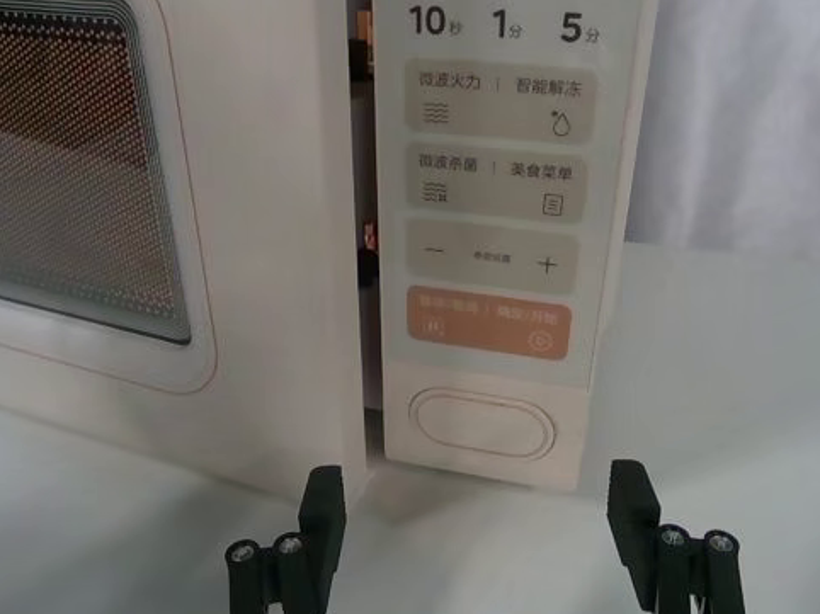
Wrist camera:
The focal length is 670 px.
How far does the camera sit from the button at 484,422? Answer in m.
I'd say 0.261 metres.
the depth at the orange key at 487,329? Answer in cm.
Around 24.1 centimetres.
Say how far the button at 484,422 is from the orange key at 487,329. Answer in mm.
About 43 millimetres, straight-line.
